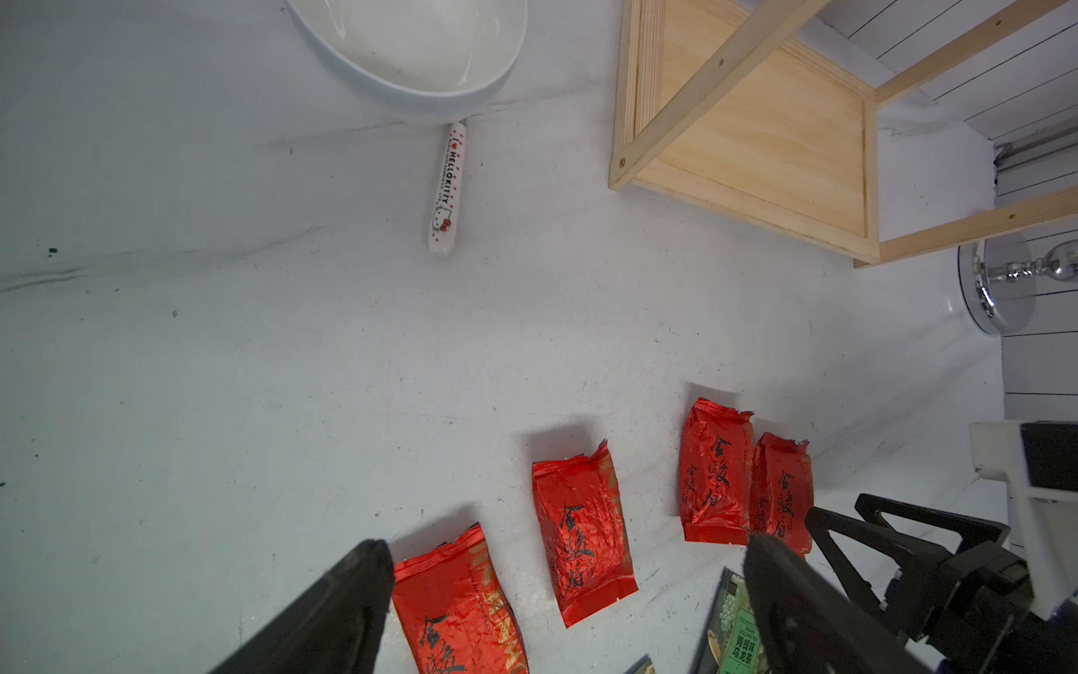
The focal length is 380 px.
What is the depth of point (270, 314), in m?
0.204
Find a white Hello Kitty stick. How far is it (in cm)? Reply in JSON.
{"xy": [447, 202], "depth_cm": 23.5}
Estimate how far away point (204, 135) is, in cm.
19.9
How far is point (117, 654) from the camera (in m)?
0.172
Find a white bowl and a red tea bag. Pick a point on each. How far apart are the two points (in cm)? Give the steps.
White bowl: pixel (424, 54), depth ≈ 24.4 cm
Red tea bag: pixel (574, 485), depth ≈ 23.7 cm
Offset in the image plane ≈ 27.5 cm
Depth offset = 24.4 − 23.7 = 0.7 cm
Distance = √(offset in the image plane² + depth offset²) = √(27.5² + 0.7²) = 27.5 cm
